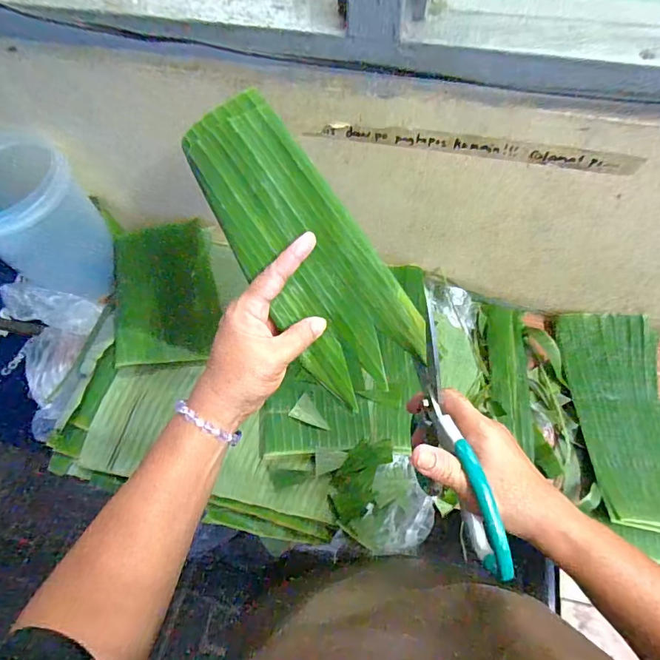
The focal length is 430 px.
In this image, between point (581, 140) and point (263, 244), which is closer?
point (263, 244)

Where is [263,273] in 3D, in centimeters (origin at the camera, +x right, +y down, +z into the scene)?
(-5.2, -4.4, 33.7)

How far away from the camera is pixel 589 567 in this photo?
0.944 ft

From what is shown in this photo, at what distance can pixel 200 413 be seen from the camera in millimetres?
318

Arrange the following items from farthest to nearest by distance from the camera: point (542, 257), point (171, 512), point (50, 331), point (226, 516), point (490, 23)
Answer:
point (50, 331), point (542, 257), point (226, 516), point (490, 23), point (171, 512)

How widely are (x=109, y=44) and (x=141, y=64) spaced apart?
0.124ft

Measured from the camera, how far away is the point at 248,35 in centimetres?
41.9

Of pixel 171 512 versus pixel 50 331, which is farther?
pixel 50 331

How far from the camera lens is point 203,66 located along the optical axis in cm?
45.0

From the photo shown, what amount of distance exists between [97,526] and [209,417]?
0.110 metres

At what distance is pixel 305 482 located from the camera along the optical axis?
50.6 cm

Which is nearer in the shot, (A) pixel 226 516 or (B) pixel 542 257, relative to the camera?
(A) pixel 226 516

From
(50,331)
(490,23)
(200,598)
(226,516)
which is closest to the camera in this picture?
(490,23)

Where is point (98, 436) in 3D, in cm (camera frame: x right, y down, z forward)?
(-29.4, 13.5, 54.7)

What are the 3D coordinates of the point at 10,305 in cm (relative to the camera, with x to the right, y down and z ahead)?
(-46.3, -3.5, 62.5)

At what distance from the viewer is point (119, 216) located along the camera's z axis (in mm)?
664

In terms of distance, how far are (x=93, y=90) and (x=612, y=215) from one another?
0.643 meters

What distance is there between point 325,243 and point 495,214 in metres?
0.274

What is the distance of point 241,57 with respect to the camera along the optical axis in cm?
43.1

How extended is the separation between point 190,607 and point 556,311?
614mm

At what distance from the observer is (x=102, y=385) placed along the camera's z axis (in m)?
0.574

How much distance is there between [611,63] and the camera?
14.18 inches

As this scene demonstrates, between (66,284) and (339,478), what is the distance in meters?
0.500
